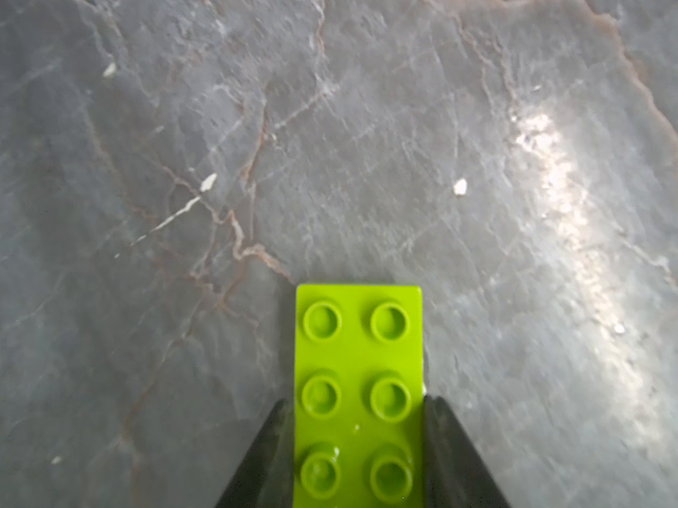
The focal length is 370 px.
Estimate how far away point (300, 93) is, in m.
0.12
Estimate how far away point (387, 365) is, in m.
0.09
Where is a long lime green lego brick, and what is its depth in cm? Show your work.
Pixel: (359, 349)
Opposite edges: (295, 408), (422, 408)
Span in pixels = 422 − 295 = 127 px
Real span ≈ 3.0 cm
Distance from the camera = focal length × real span ÷ span in pixels = 370 × 3.0 ÷ 127 = 8.7 cm
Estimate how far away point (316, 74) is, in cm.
11.6
